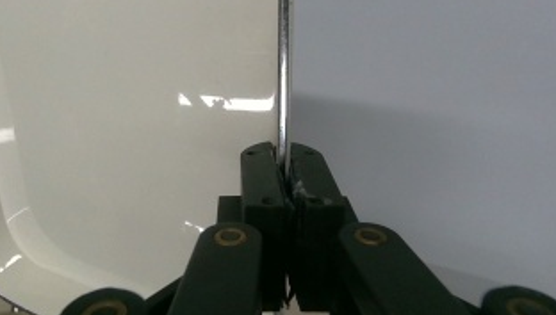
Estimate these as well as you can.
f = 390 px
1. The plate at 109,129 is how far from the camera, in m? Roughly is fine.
approximately 0.13 meters
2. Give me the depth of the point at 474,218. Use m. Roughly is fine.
approximately 0.17 meters
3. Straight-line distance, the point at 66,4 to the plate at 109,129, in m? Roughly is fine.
approximately 0.04 meters
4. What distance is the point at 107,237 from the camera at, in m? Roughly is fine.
approximately 0.14 meters
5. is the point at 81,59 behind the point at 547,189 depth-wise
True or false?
false
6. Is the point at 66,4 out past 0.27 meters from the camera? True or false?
false
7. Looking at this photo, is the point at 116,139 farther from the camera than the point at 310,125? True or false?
false
